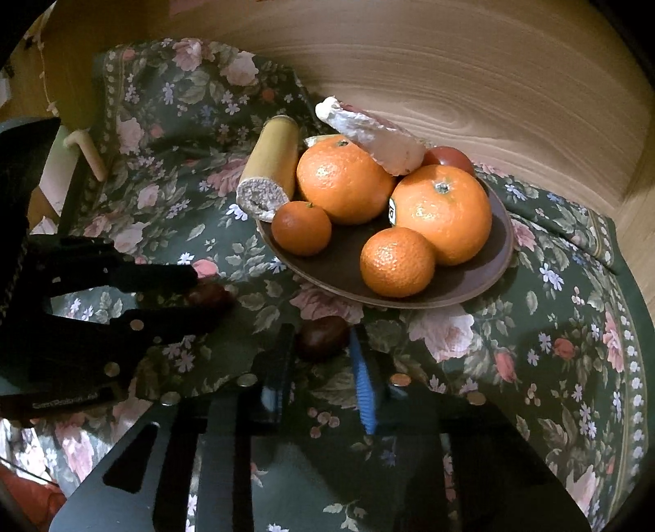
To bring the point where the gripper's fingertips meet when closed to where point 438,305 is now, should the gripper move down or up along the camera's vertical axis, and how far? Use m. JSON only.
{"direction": "up", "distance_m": 0.020}

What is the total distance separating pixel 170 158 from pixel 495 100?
388 mm

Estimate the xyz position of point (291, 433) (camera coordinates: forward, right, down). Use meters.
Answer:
(0.097, -0.013, 0.074)

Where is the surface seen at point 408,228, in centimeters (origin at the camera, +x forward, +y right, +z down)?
(11.7, 4.3, -2.1)

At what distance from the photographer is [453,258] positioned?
0.124m

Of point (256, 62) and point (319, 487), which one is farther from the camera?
point (256, 62)

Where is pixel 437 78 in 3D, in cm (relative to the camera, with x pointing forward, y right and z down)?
(19.1, 12.6, -20.8)

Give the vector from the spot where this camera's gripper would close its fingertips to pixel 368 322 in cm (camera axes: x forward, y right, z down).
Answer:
(0.3, 2.4, -0.9)

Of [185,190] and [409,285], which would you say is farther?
[185,190]

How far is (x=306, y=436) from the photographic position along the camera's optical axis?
96mm

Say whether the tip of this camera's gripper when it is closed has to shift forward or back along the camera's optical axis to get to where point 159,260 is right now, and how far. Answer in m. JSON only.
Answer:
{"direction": "forward", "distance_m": 0.039}

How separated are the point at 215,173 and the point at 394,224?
19.1cm

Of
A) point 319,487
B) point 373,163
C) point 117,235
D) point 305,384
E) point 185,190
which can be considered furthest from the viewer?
point 185,190

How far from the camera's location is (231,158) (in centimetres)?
24.1

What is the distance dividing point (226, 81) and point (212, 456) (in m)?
0.312

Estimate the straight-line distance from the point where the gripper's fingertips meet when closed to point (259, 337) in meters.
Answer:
0.034

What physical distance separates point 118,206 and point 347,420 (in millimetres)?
310

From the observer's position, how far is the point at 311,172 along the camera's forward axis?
14.4cm

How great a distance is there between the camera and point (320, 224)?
134 millimetres

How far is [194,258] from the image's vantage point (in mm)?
169

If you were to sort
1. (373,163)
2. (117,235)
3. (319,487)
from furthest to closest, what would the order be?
(117,235)
(373,163)
(319,487)

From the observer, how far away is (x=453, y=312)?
5.22 inches

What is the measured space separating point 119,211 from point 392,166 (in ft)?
0.916

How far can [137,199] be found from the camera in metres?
0.222

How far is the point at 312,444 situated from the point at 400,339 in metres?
0.069

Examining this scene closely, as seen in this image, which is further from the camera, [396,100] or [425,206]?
[396,100]

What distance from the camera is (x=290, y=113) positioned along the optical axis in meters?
0.256
